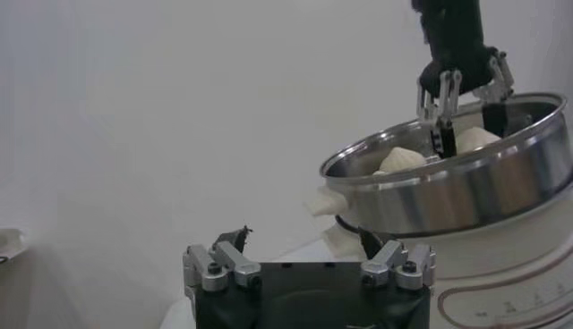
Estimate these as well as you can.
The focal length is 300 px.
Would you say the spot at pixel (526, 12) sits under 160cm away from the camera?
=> yes
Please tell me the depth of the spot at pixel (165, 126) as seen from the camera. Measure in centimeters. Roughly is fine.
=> 63cm, roughly.
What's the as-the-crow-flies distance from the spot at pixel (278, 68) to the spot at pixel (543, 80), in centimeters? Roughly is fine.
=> I get 66cm.
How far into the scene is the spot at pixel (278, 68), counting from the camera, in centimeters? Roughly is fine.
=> Its depth is about 64cm.
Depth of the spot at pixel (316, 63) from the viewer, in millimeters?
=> Somewhere near 651mm.
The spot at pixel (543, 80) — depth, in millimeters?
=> Around 728mm.
